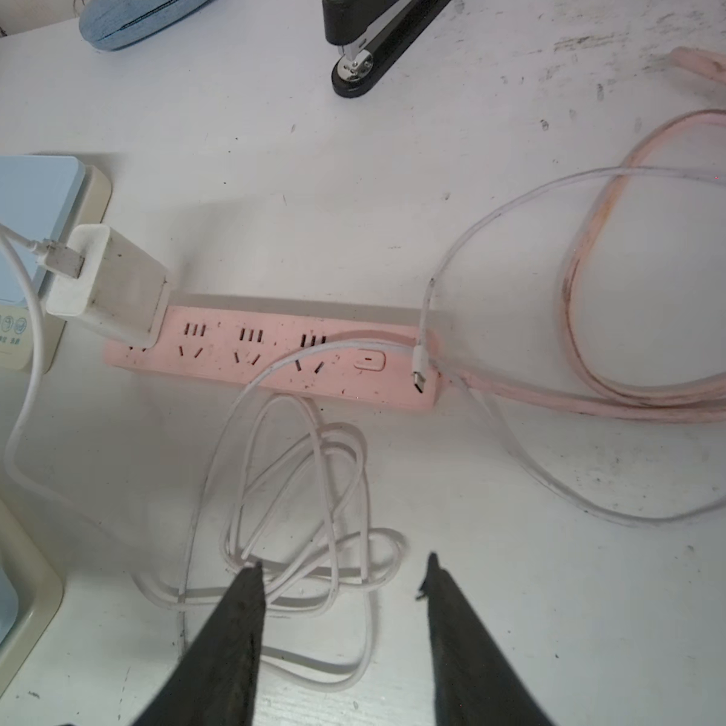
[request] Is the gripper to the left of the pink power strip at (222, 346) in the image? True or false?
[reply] False.
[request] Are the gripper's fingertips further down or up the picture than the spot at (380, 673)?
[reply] Up.
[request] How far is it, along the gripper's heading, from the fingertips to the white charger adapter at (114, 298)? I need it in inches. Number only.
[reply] 6.5
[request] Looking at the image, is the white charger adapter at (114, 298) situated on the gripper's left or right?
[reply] left
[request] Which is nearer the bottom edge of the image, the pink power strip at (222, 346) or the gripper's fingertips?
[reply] The gripper's fingertips.
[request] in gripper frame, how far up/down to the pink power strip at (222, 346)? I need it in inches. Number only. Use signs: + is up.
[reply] -0.8
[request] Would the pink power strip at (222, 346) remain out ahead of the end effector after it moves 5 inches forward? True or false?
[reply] True.
